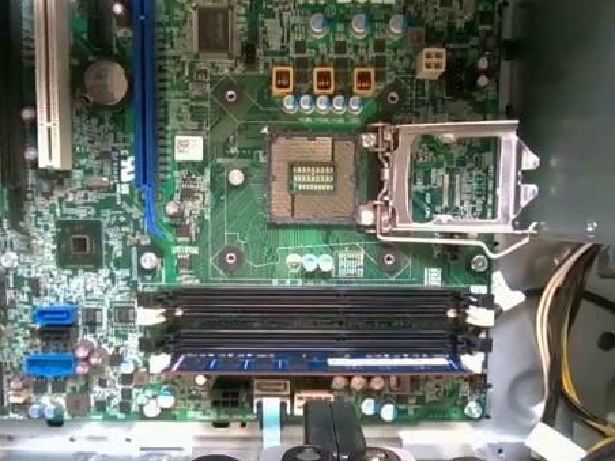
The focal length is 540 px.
What's the length of the vector from the motherboard near column 249, row 231 to the processor socket near column 313, row 178? Answer in a sentence.
Answer:
The real-world distance between the motherboard and the processor socket is approximately 39 mm.
what depth is the motherboard at
Answer in a sentence.
Answer:
In this image, the depth of the motherboard is roughly 254 mm.
Give me the width of the processor socket, please. Answer in a sentence.
Answer:
The width across the processor socket works out to 40 mm.
Please report the distance between the lens and the ram. Answer in a sentence.
Answer:
Looking through the camera, the ram is about 242 mm away.
How far back from the lens is the processor socket? Answer in a sentence.
Answer:
The distance between the lens and the processor socket is 250 mm.
